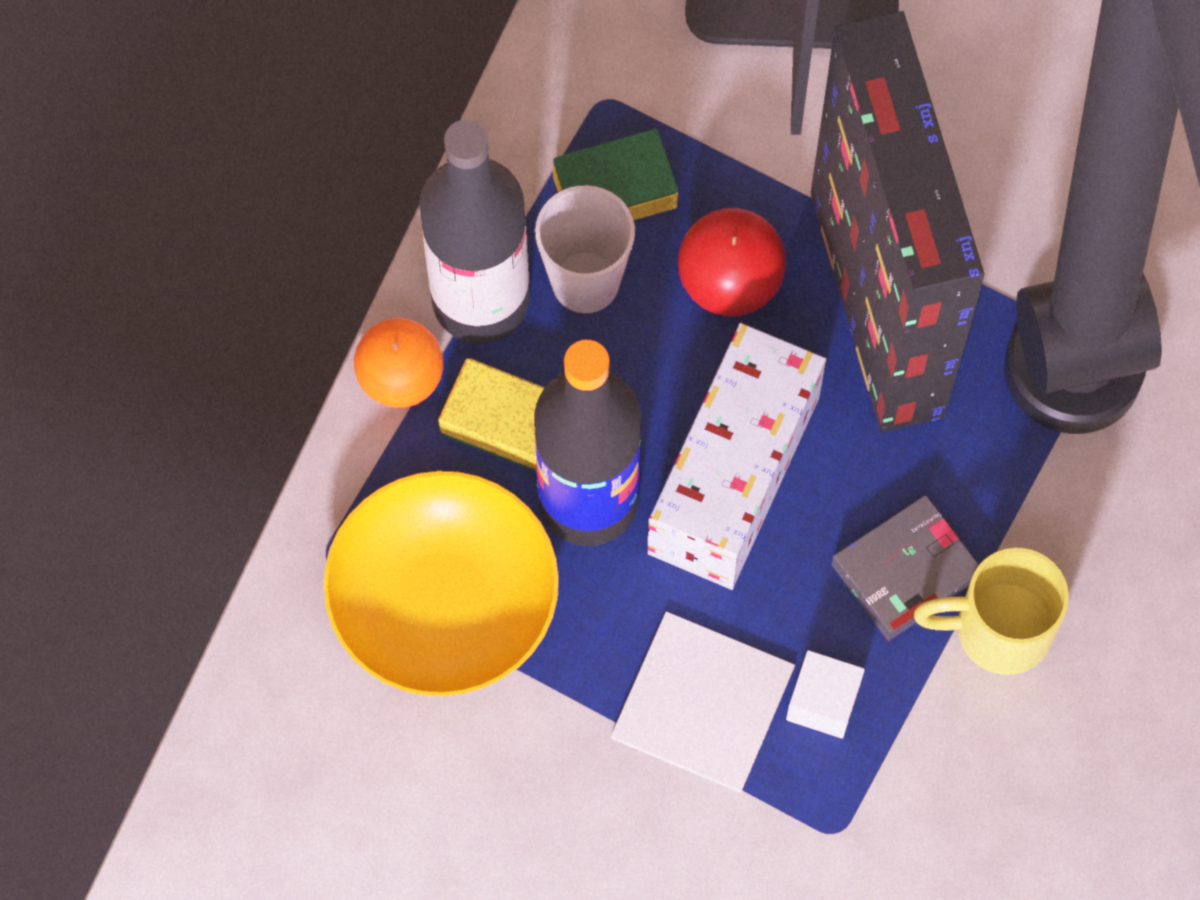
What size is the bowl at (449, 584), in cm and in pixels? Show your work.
Actual size ≈ 17.3 cm
Opposite edges: (324, 584), (557, 584)
Apparent size = 557 - 324 = 233 px
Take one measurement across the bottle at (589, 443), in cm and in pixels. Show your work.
Actual size ≈ 7.4 cm
Opposite edges: (535, 443), (639, 443)
Apparent size = 639 - 535 = 104 px
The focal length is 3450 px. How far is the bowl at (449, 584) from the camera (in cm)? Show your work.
Depth = focal length · actual size / apparent size = 3450 · 17.3 / 233 = 256.2 cm
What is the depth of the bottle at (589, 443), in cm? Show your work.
Depth = focal length · actual size / apparent size = 3450 · 7.4 / 104 = 245.5 cm
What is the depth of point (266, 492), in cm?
338.8
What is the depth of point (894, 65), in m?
2.413
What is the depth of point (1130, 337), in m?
2.536
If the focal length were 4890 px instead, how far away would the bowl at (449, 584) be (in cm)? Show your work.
Depth = focal length · actual size / apparent size = 4890 · 17.3 / 233 = 363.1 cm
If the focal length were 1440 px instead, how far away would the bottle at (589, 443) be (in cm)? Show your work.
Depth = focal length · actual size / apparent size = 1440 · 7.4 / 104 = 102.5 cm
